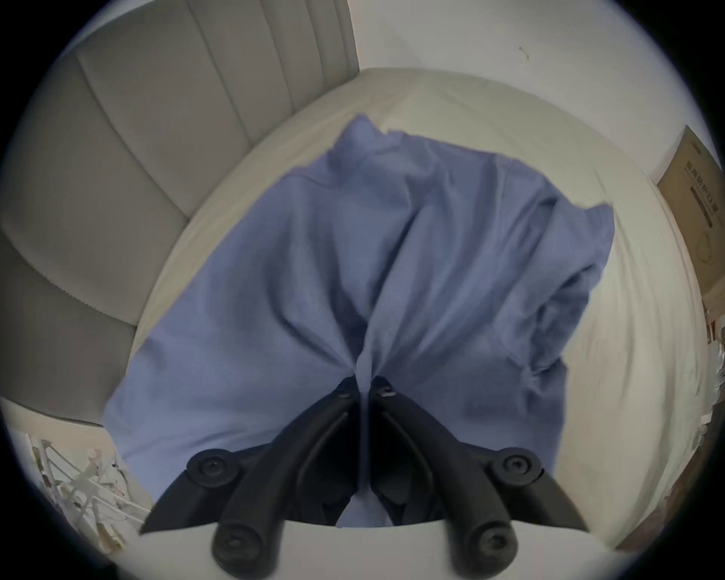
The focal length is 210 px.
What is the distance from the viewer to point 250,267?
0.16 metres

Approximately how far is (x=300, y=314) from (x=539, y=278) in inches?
6.91

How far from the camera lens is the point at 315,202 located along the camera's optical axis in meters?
0.17

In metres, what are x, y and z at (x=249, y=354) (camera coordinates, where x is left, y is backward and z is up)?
(0.079, -0.132, -0.045)

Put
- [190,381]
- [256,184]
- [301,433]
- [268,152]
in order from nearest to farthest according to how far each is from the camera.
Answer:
[301,433], [190,381], [256,184], [268,152]

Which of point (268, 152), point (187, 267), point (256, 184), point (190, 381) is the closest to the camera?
point (190, 381)

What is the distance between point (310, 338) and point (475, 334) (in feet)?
0.35

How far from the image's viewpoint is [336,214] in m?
0.16

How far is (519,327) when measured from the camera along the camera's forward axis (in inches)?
4.75

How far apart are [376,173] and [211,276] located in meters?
0.17

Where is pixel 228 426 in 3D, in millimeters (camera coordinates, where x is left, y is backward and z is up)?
(95, -112, -96)

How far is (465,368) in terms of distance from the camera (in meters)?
0.12

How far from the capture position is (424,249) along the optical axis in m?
0.14

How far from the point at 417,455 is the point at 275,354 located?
10.9cm

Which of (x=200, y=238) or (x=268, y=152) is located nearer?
(x=200, y=238)

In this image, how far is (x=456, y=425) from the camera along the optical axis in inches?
3.93

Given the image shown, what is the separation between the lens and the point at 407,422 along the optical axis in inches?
2.60

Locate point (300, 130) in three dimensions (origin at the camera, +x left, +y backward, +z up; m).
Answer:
(0.099, -0.274, 0.254)

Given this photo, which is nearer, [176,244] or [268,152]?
[176,244]

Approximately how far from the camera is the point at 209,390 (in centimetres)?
12.4

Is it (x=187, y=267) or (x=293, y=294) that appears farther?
(x=187, y=267)

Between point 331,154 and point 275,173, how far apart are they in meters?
0.08

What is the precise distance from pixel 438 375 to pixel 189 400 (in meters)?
0.19
